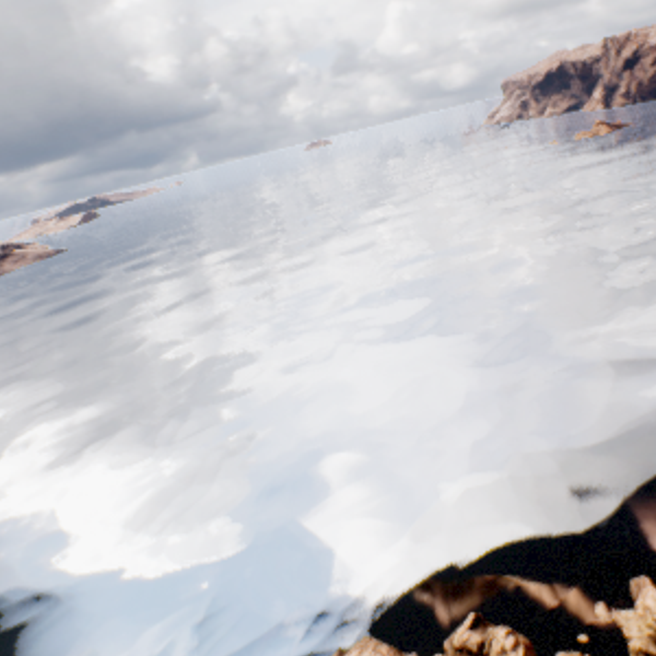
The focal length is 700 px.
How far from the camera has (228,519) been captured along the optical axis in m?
26.4

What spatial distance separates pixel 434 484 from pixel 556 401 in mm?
6771

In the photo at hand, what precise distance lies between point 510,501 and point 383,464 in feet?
19.1

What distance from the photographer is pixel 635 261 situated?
41.8 meters

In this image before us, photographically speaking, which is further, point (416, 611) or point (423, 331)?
point (423, 331)

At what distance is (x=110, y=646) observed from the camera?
21.7 metres

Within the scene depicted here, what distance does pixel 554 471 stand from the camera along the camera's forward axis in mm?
23372

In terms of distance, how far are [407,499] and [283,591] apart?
16.9 feet

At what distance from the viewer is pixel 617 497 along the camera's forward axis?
21.2 metres

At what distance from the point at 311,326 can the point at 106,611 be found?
83.9ft

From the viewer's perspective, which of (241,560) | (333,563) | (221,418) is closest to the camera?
(333,563)

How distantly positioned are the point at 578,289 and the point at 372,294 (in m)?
15.5

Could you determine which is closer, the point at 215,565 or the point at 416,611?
the point at 416,611

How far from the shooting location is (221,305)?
59.8 meters

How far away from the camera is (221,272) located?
245 feet

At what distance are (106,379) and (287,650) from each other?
105 feet

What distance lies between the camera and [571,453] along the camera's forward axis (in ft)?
78.9

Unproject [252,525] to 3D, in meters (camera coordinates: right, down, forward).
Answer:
(-2.52, 6.69, 25.54)

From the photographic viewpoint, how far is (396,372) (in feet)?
115

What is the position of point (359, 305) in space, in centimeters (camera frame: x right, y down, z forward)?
(231, -179, 4852)

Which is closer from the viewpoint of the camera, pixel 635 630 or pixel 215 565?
pixel 635 630

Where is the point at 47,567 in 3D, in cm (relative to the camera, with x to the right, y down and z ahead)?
(-988, 830, 2685)

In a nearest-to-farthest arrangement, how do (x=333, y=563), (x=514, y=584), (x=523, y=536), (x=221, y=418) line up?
(x=514, y=584), (x=523, y=536), (x=333, y=563), (x=221, y=418)
